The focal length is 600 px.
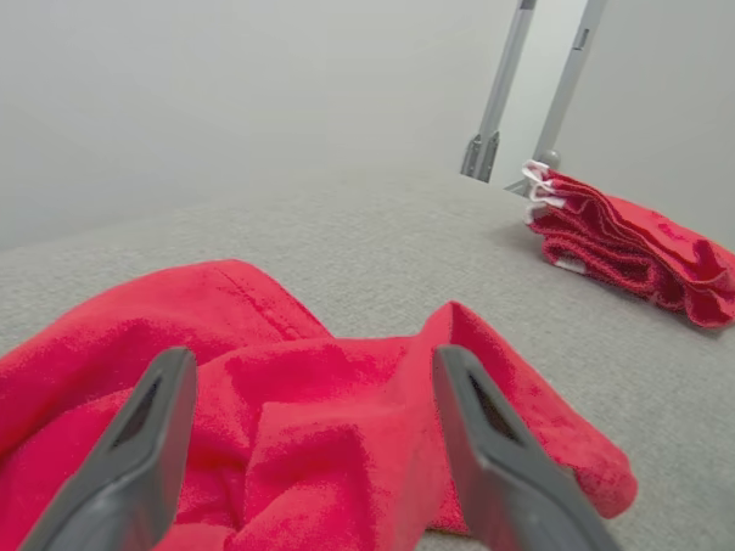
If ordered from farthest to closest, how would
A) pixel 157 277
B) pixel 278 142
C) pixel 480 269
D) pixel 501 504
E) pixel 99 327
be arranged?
1. pixel 278 142
2. pixel 480 269
3. pixel 157 277
4. pixel 99 327
5. pixel 501 504

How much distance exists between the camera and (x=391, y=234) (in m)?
0.425

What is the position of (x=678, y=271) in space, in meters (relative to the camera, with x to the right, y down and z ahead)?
(0.189, -0.001, 0.375)

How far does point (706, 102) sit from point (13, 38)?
3.139 ft

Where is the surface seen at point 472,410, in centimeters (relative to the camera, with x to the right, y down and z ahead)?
(1.6, 2.0, 8.9)

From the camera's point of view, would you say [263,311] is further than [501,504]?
Yes

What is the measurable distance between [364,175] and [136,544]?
0.494 metres

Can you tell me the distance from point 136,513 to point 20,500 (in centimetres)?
11.2

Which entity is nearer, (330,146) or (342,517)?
(342,517)

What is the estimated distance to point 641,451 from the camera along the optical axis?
26.9 centimetres

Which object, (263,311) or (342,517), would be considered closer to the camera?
(342,517)

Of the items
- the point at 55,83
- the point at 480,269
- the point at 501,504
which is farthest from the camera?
the point at 55,83

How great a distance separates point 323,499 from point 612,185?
107.3cm

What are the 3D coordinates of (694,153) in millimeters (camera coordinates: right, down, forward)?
(523, -193, 1002)

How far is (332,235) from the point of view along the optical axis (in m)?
0.405

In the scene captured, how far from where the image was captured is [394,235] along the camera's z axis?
42.2cm

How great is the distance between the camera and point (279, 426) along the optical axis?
0.554 ft

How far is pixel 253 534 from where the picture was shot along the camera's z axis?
0.438 ft

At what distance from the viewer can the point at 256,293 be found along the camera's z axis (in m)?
0.254

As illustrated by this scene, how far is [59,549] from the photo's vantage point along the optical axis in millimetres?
61

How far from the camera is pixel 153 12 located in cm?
63.5

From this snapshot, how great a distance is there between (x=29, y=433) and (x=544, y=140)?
1.132 metres

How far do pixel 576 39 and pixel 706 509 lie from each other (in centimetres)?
102.2
